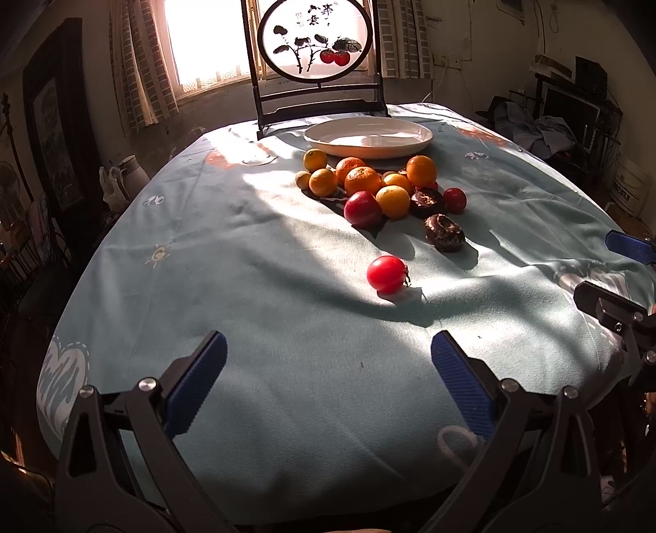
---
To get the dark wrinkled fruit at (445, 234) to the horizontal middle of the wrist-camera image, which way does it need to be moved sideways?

left

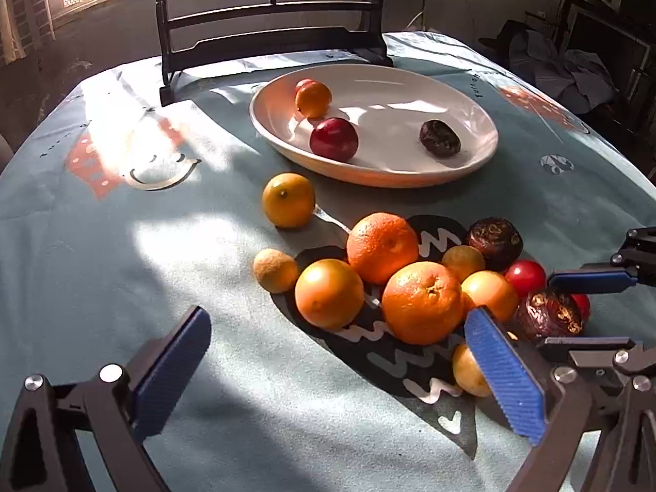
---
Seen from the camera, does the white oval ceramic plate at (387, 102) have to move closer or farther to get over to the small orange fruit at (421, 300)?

closer

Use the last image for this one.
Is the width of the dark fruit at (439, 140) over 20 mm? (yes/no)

yes

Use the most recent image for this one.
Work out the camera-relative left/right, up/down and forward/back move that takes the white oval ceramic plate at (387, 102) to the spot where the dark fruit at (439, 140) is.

32 mm to the right, then 71 mm down, then 98 mm back

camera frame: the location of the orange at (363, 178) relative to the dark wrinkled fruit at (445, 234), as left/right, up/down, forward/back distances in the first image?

69 mm to the left, then 72 mm up, then 67 mm forward

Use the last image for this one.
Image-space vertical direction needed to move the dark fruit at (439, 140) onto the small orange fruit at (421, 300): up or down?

down

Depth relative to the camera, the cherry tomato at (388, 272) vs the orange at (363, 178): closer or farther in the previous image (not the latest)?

closer

